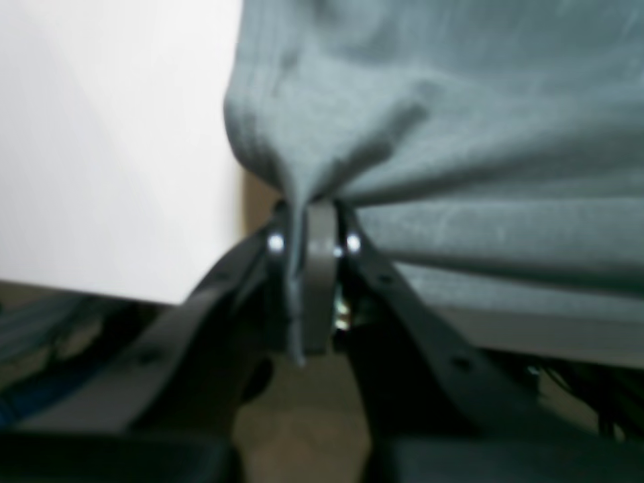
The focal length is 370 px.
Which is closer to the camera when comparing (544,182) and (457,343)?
(457,343)

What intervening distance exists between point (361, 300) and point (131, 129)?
146mm

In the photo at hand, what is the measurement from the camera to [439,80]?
143mm

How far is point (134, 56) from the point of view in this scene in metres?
0.169

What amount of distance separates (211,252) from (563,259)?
5.63 inches

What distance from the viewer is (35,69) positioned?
176 mm

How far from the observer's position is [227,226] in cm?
16.6

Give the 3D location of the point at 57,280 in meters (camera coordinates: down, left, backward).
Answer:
(0.020, 0.135, -0.178)

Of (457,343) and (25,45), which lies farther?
(25,45)

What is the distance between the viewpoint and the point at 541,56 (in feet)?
0.471

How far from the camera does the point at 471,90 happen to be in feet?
0.471

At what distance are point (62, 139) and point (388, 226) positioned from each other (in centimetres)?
16.5

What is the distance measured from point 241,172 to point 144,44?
3.07 inches

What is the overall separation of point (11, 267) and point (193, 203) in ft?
0.355

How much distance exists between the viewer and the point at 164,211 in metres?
0.170

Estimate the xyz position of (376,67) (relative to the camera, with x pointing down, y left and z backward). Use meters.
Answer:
(-0.067, -0.021, -0.143)

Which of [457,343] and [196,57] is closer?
[457,343]

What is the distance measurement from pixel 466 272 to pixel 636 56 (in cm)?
10.0

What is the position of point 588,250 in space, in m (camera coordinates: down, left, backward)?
(0.003, -0.096, -0.136)

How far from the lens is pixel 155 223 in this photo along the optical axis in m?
0.171

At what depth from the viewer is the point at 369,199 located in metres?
0.135
